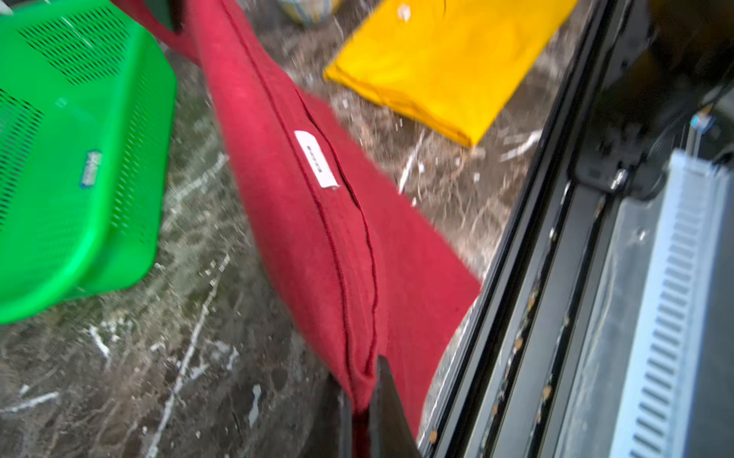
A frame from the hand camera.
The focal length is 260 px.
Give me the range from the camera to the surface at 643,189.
Approximately 24.3 centimetres.
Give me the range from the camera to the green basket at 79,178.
Approximately 34.5 centimetres.
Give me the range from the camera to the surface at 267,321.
Approximately 25.7 centimetres.
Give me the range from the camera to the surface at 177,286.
Approximately 28.0 centimetres.
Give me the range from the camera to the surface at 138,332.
Approximately 26.8 centimetres.
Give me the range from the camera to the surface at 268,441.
Approximately 22.2 centimetres.
